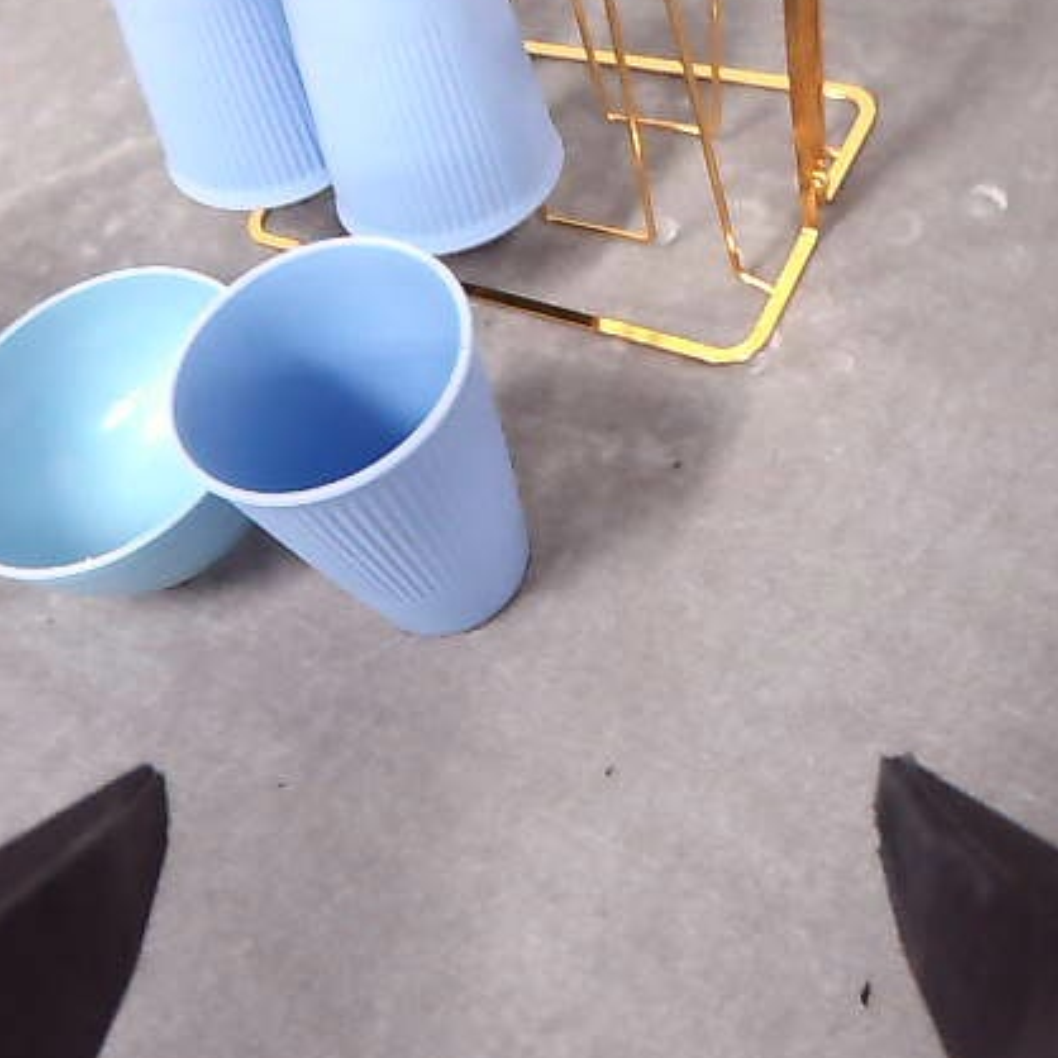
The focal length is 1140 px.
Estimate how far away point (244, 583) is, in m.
0.392
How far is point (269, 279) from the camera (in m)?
0.305
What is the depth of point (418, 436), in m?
0.268
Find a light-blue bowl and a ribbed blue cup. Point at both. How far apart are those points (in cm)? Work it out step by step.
Light-blue bowl: pixel (59, 477), depth ≈ 40.9 cm
Ribbed blue cup: pixel (335, 408), depth ≈ 34.0 cm
Difference in the image plane ≈ 11.1 cm
Depth difference = 40.9 - 34.0 = 6.9 cm
Total distance = sqrt(difference in the image plane^2 + depth difference^2) = sqrt(11.1^2 + 6.9^2) = 13.1 cm
